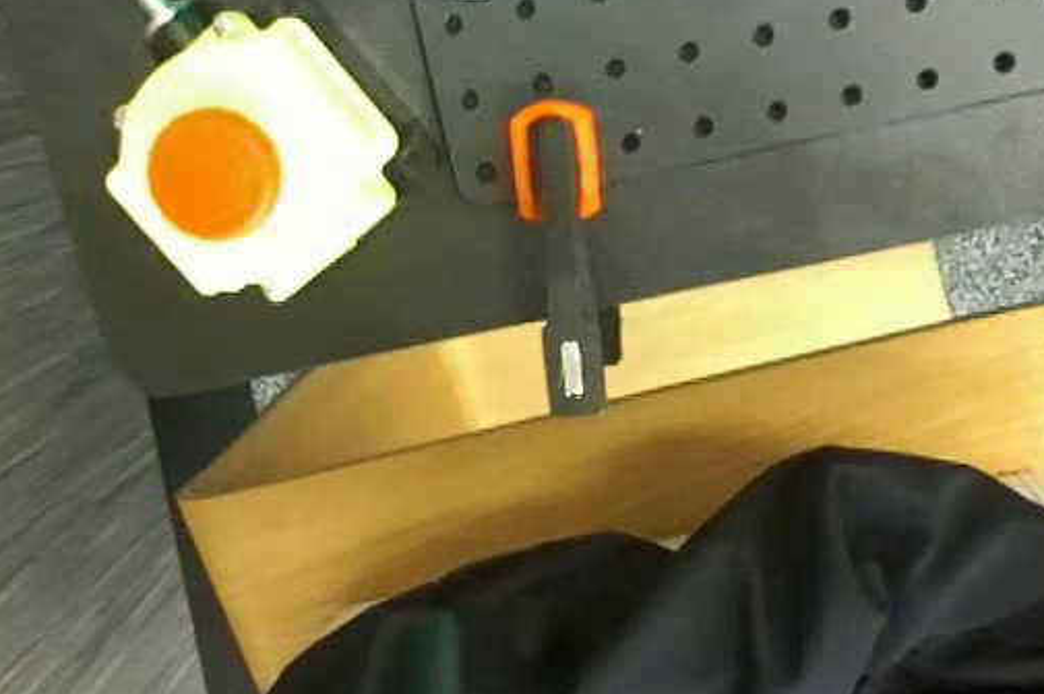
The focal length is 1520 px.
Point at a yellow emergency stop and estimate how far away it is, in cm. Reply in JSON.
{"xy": [255, 155], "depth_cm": 46.6}
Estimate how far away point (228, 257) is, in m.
0.483
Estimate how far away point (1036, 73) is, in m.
0.505
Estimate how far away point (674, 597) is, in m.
0.517
